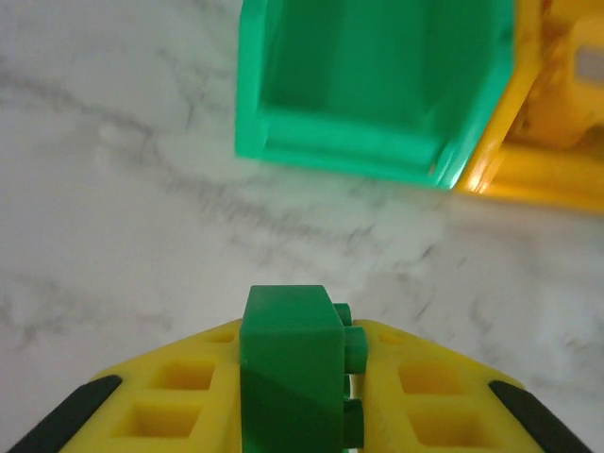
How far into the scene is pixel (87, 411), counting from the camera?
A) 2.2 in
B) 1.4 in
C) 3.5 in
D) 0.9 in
A
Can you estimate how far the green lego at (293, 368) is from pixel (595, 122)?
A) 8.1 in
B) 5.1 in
A
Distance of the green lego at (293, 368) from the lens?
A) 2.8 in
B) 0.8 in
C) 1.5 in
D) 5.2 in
A
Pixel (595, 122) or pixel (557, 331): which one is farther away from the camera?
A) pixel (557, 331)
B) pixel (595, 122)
A
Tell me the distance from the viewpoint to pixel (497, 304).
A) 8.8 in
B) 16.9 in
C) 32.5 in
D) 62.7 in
A
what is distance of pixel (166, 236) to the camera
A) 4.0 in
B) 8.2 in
B
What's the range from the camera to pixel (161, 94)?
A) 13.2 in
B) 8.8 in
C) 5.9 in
B
